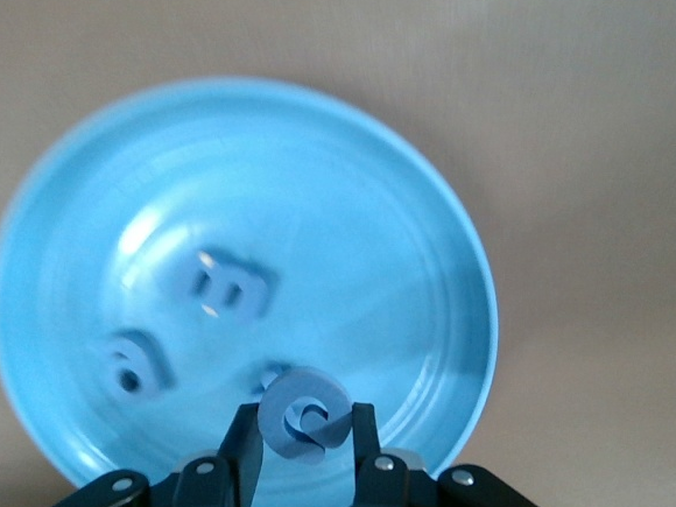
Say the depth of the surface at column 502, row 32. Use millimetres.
175 mm
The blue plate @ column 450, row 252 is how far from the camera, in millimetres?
177 mm
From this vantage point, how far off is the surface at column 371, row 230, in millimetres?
185 mm
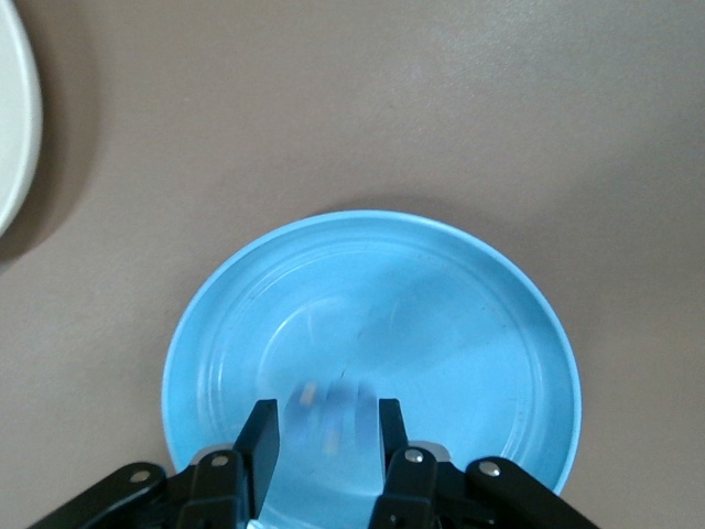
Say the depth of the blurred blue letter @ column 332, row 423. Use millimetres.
227 mm
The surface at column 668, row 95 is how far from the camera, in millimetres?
195 mm
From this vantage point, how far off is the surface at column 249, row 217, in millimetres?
216 mm
